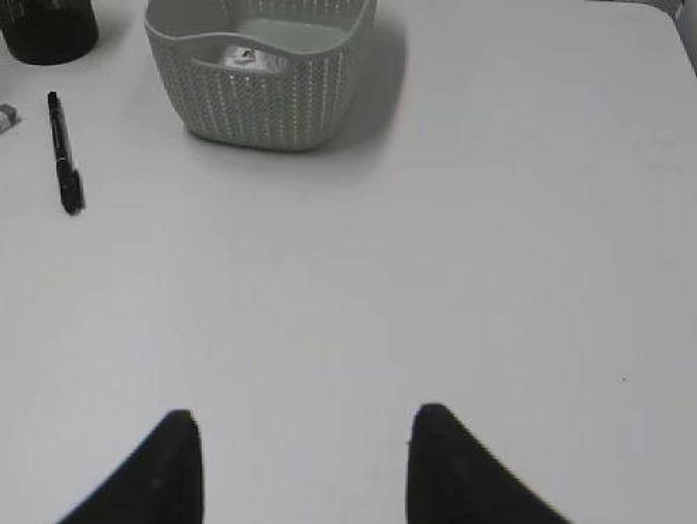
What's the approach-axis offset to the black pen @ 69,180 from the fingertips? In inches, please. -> 15.2 in
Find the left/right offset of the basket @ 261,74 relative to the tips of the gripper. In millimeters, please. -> left by 24 mm
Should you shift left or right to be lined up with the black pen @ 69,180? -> left
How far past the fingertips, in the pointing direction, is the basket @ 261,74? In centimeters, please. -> 37.7 cm
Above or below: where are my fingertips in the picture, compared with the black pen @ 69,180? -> below
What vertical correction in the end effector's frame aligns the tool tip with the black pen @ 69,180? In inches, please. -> down by 1.7 in
